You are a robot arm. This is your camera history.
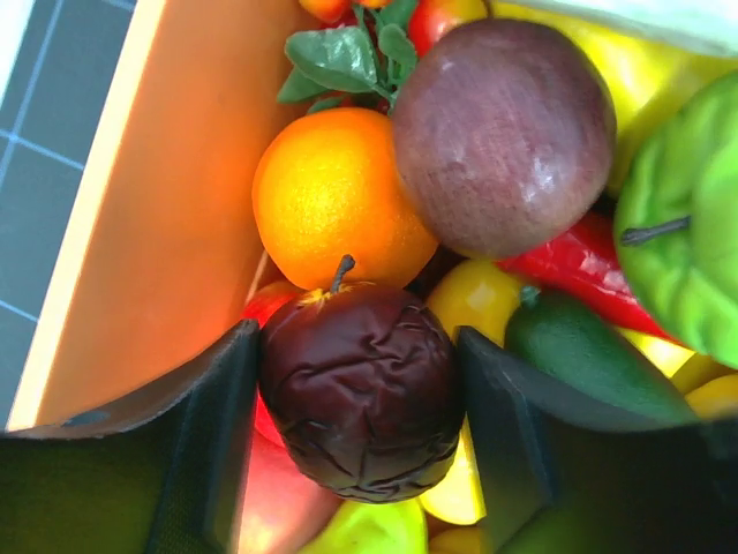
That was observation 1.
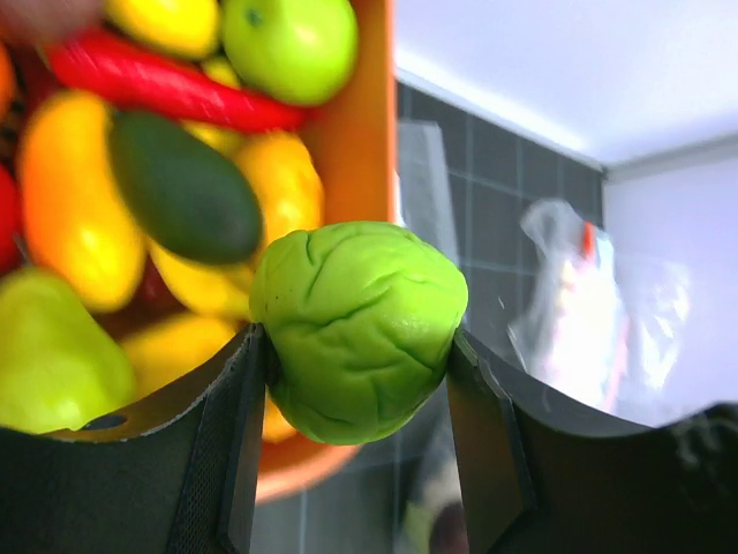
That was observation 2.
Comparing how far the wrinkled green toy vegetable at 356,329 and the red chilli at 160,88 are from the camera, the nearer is the wrinkled green toy vegetable.
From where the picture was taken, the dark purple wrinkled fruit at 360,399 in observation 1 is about 11 centimeters away.
